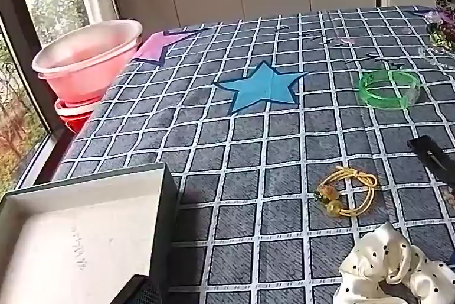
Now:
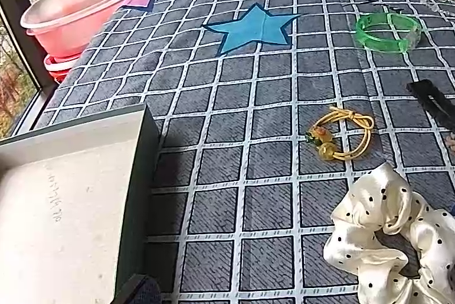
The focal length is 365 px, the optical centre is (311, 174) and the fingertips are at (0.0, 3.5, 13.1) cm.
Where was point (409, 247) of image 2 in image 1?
[410, 294]
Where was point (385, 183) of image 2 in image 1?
[386, 241]
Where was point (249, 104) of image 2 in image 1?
[261, 163]
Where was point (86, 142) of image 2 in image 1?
[107, 196]
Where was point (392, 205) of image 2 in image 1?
[394, 259]
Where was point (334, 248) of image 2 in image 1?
[342, 298]
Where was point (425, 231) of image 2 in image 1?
[423, 281]
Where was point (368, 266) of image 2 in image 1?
out of view
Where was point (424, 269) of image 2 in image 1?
out of view
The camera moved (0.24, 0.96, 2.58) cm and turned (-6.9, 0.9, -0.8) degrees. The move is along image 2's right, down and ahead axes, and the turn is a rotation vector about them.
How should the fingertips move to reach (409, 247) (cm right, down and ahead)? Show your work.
Same point in image 1: (410, 294)
Lens distortion: too large to triangulate
Estimated depth ≈ 22.5 cm
Right of the camera ≈ 6.3 cm
Down from the camera ≈ 4.7 cm
From the fingertips = (right, down, depth) - fingertips = (6.3, 4.7, 22.5) - (0.0, 3.5, 13.1) = (6.3, 1.2, 9.4) cm
Between the fingers? no
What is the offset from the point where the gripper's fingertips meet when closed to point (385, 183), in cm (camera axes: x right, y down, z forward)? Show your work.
Same point in image 1: (386, 241)
Lens distortion: too large to triangulate
Estimated depth ≈ 18.6 cm
Right of the camera = (x - centre x) * depth / focal length = (385 - 311) * 18.6 / 365 = 3.8 cm
Down from the camera = (y - centre y) * depth / focal length = (183 - 174) * 18.6 / 365 = 0.5 cm
From the fingertips = (right, down, depth) - fingertips = (3.8, 0.5, 18.6) - (0.0, 3.5, 13.1) = (3.8, -3.0, 5.5) cm
Between the fingers? no
